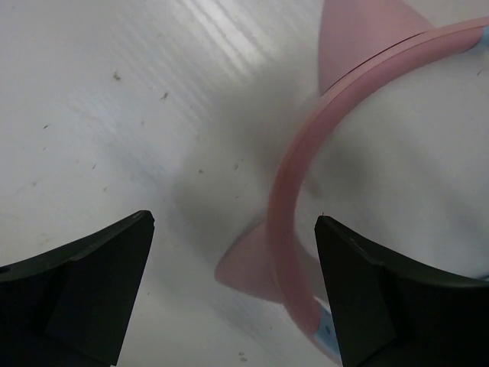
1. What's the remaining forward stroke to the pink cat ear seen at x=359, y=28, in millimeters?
62 millimeters
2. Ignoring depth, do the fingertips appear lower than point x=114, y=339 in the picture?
no
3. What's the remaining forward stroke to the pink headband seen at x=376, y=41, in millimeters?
59 millimeters
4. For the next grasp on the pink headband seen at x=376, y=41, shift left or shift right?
right
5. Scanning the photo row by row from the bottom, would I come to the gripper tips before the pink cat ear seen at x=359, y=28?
yes
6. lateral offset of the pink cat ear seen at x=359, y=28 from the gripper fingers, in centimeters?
5.9 centimeters right
